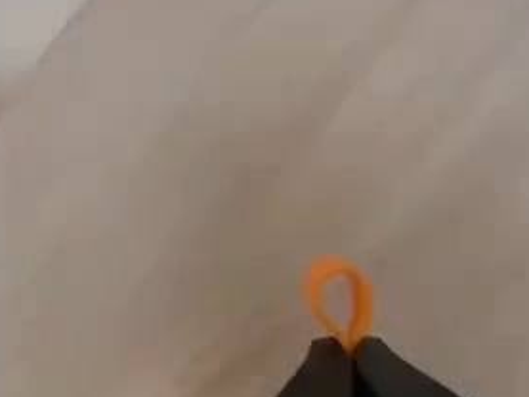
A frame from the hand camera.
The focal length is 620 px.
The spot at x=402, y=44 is zero millimetres above the work surface.
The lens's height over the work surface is one hundred seventeen millimetres.
